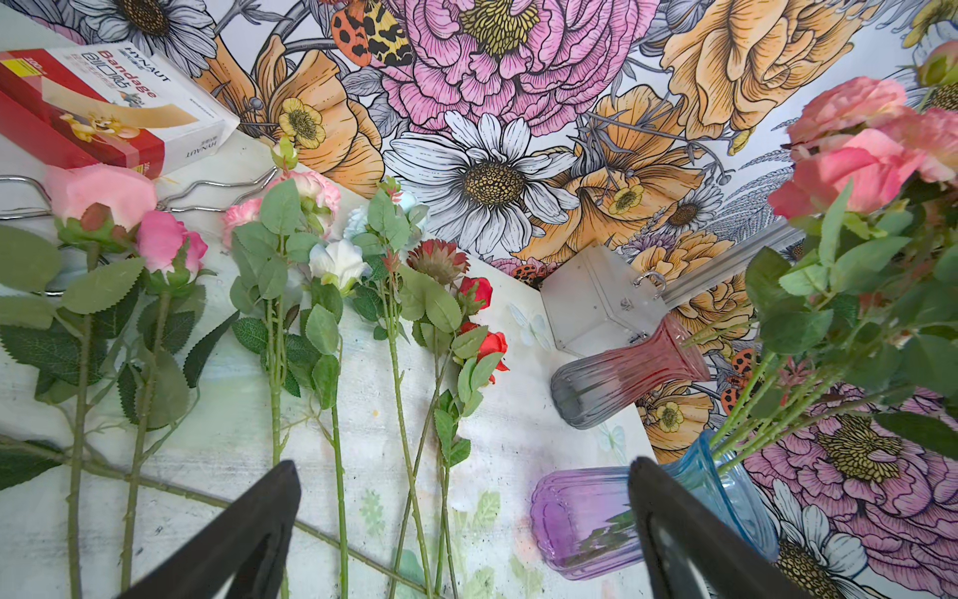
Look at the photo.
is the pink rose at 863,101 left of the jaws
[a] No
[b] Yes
[a] No
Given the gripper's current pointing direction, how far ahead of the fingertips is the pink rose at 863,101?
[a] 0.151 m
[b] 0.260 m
[b] 0.260 m
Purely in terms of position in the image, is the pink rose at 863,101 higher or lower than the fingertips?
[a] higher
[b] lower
[a] higher
